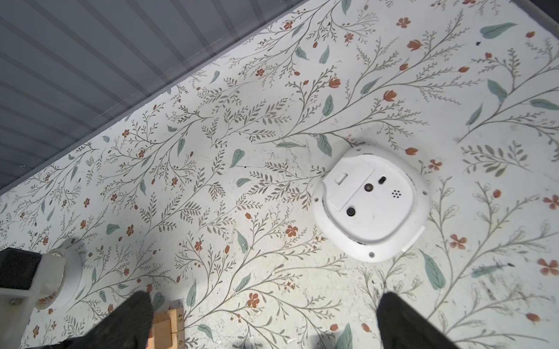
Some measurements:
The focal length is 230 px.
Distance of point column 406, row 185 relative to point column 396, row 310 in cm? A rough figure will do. The 3D distance between point column 396, row 310 and point column 406, row 185 comes to 17 cm.
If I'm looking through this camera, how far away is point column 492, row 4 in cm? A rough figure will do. Measured from the camera, point column 492, row 4 is 30 cm away.
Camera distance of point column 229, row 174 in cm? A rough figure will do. From where the picture was taken, point column 229, row 174 is about 35 cm away.
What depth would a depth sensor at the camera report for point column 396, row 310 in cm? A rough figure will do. The estimated depth of point column 396, row 310 from the camera is 9 cm.
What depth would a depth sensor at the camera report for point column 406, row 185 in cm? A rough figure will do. The estimated depth of point column 406, row 185 from the camera is 23 cm.
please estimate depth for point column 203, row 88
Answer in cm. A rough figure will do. Point column 203, row 88 sits 42 cm from the camera.
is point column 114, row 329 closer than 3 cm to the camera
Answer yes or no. no
